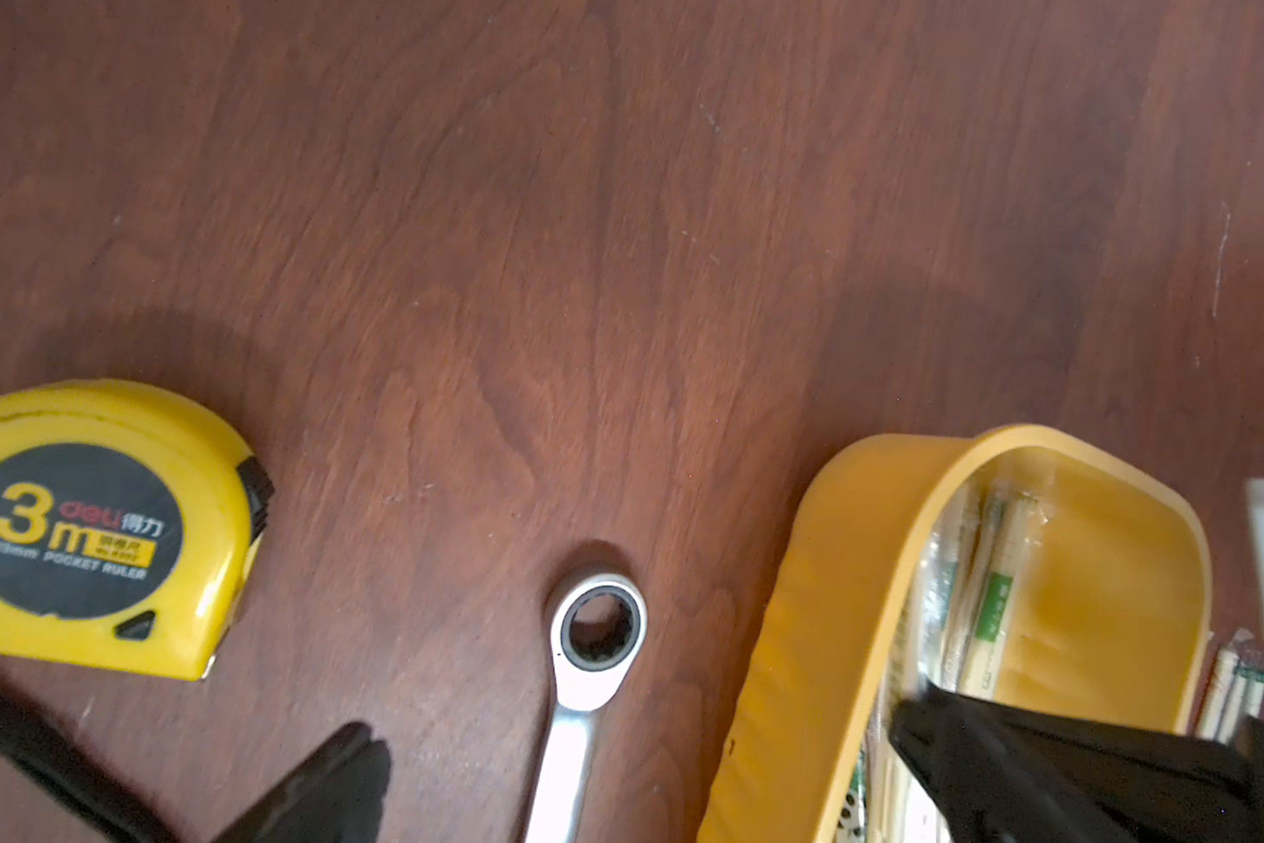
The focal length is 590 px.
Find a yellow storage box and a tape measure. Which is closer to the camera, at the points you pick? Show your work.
Yellow storage box: at (1103, 657), depth ≈ 25.0 cm
Tape measure: at (80, 508), depth ≈ 11.7 cm
Depths: 11.7 < 25.0
Answer: tape measure
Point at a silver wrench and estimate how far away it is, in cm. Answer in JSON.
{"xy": [591, 654], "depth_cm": 18.5}
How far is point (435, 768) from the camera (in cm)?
17.5
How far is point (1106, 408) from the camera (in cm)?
28.9
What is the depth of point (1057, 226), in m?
0.26
